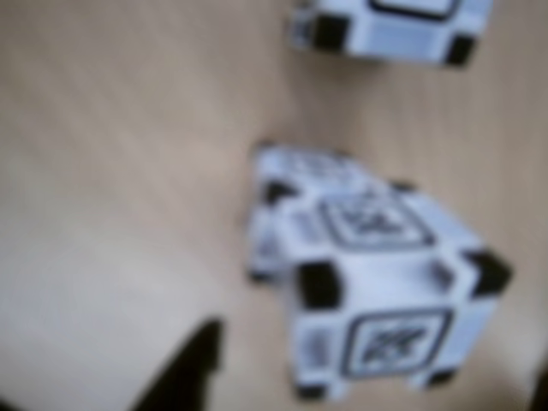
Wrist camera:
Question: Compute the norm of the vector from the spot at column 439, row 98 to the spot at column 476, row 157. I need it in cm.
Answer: 4.5

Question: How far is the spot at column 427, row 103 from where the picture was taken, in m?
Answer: 0.117

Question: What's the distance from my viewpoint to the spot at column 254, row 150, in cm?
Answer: 12.9

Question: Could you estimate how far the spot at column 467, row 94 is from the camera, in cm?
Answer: 11.5

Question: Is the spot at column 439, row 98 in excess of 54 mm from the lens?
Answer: yes

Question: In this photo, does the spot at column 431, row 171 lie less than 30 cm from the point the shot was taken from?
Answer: yes

